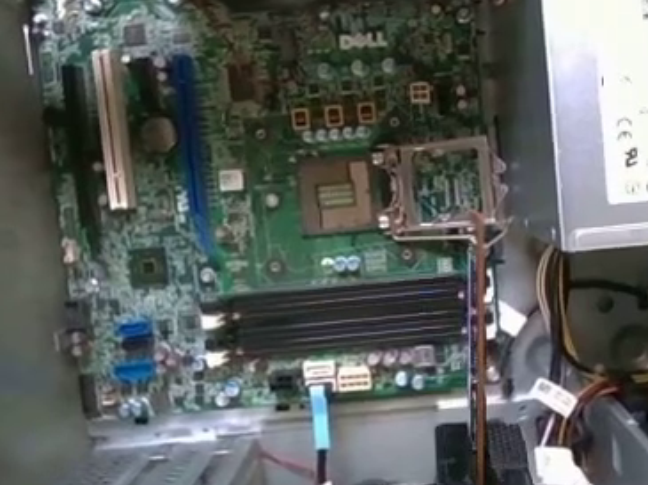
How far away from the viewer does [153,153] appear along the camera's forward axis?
407 millimetres

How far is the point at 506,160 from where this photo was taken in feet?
1.193

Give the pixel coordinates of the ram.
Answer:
[478,317]

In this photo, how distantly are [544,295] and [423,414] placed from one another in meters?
0.103

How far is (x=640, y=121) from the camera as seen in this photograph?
24.0 cm

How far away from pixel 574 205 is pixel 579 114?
0.033m

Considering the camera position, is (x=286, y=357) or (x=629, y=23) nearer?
(x=629, y=23)

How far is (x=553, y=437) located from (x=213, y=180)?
23.9cm

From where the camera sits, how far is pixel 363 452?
0.427m

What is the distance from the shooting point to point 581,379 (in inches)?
15.49

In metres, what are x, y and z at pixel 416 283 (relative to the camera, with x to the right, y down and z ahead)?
(0.052, 0.023, 0.392)

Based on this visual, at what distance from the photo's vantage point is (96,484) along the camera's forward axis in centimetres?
38.3

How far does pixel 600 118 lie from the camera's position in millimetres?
242

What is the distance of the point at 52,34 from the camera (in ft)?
1.340

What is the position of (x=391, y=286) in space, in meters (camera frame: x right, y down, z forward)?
(0.038, 0.025, 0.394)

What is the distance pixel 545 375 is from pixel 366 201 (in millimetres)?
148

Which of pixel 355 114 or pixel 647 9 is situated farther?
pixel 355 114
